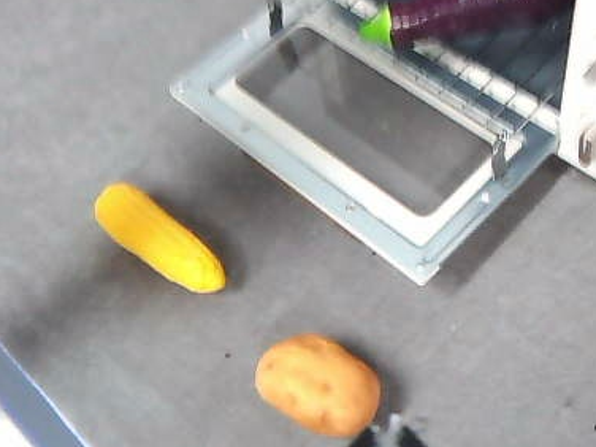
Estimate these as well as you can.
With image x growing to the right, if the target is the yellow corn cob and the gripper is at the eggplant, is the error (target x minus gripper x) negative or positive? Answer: negative
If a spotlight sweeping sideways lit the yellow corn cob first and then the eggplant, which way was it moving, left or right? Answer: right
